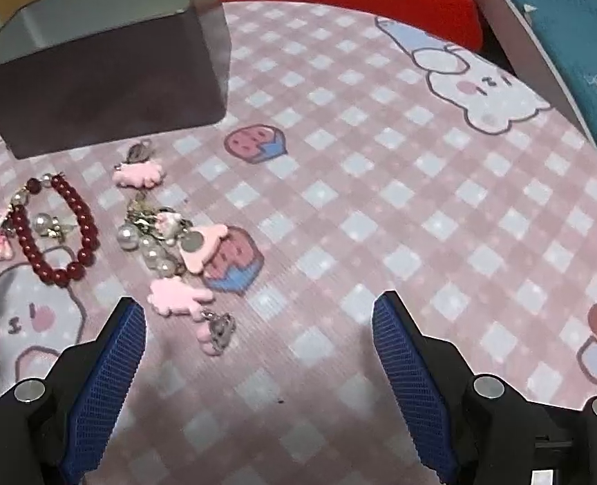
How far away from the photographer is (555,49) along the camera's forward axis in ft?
2.359

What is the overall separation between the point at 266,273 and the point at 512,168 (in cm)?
12.6

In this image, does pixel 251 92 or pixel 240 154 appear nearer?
pixel 240 154

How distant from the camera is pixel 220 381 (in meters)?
0.145

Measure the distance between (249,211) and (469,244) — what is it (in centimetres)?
9.5

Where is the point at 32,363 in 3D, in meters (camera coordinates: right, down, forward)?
(-0.110, 0.054, 0.151)

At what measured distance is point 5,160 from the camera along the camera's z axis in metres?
0.228

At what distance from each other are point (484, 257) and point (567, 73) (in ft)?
2.517

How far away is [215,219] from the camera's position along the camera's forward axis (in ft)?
0.610

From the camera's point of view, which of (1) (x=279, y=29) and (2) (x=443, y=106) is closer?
(2) (x=443, y=106)

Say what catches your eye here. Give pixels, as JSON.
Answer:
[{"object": "bracelet", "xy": [86, 226]}, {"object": "charm chain", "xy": [173, 253]}]

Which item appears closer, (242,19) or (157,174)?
(157,174)

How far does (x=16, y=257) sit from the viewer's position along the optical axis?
18.3 cm

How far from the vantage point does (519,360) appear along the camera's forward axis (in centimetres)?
13.8

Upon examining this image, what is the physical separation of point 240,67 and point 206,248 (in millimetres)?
137

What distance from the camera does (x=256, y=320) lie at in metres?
0.158

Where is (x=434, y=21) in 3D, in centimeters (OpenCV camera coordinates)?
(41.7, -63.4, 109.5)

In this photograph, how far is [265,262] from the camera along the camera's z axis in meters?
0.171
